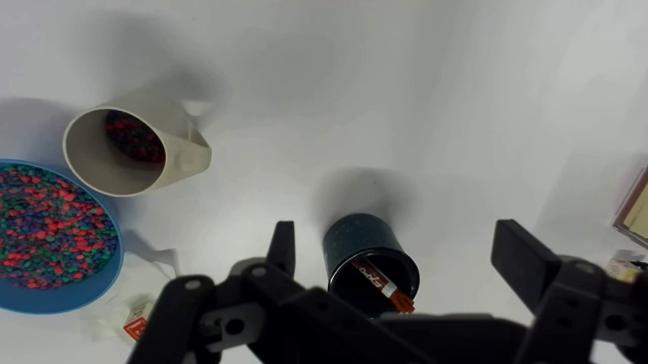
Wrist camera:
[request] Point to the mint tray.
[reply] I'd need a view that shows the mint tray, and this one doesn't.
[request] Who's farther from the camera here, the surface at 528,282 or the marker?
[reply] The marker
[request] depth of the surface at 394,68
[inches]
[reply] 16.1 inches
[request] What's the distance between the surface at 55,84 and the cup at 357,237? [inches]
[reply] 13.7 inches
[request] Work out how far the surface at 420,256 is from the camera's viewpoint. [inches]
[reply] 20.3 inches
